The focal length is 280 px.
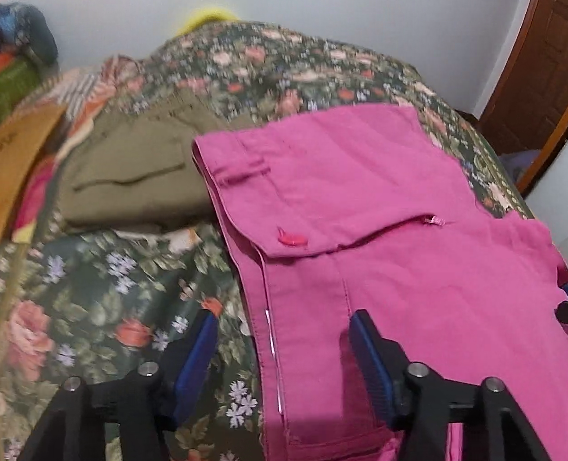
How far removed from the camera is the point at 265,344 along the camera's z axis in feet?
0.420

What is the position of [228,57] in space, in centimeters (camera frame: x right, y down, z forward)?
(-11.3, -35.7, 47.7)

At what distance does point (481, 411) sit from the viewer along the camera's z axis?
0.161 ft

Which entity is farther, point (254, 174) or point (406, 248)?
point (254, 174)

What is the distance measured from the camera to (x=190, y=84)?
0.413 metres

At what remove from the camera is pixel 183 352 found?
3.20 inches

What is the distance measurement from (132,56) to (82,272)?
1446 mm

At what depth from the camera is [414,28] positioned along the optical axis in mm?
1216

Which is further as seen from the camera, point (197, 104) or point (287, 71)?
point (287, 71)

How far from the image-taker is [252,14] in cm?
106.8

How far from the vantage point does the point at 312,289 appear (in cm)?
13.8

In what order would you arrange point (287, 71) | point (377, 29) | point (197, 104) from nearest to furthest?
point (197, 104) → point (287, 71) → point (377, 29)

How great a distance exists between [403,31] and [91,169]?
1787 mm

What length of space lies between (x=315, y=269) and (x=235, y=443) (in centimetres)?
10.8

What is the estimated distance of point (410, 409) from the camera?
0.058m

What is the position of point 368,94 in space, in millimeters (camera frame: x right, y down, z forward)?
(118, -193, 343)

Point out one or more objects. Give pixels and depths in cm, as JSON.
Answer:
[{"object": "pink pants", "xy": [395, 235], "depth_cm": 16.5}, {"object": "floral bed", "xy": [94, 280], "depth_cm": 15.9}]

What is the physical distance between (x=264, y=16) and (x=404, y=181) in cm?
137.1
